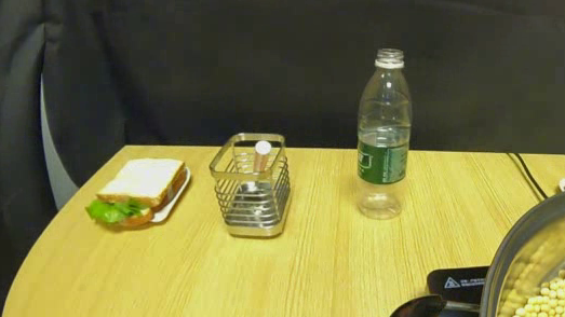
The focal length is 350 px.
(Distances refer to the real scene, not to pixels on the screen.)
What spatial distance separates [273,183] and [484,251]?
0.831ft

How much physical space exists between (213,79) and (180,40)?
4.76 inches

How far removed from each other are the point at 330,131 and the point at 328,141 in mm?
27

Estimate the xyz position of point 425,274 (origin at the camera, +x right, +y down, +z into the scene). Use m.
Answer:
(0.138, 0.137, 0.314)

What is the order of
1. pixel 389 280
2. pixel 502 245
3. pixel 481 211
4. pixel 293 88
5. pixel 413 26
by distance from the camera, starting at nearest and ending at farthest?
pixel 502 245 → pixel 389 280 → pixel 481 211 → pixel 413 26 → pixel 293 88

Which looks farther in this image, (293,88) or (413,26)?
(293,88)

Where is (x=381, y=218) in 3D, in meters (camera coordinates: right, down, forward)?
(0.119, 0.083, 0.402)

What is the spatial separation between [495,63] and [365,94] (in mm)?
328

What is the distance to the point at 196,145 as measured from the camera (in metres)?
0.778

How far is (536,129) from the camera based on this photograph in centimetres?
54.6

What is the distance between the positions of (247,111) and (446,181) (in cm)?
41.2

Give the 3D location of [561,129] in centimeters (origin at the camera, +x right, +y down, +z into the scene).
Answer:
(55.6, -7.5, 53.1)

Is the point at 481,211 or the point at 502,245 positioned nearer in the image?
the point at 502,245

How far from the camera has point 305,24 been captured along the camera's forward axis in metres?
0.565

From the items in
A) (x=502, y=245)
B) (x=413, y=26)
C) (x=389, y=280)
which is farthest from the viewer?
(x=413, y=26)

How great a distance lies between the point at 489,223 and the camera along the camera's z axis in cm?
36.1

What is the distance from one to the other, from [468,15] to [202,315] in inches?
24.29

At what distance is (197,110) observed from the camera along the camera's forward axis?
0.728m

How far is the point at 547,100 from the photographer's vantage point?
509mm

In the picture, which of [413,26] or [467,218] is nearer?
[467,218]

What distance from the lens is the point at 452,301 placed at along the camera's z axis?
225mm

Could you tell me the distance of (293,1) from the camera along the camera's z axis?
551 mm

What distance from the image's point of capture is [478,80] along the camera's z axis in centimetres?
53.1
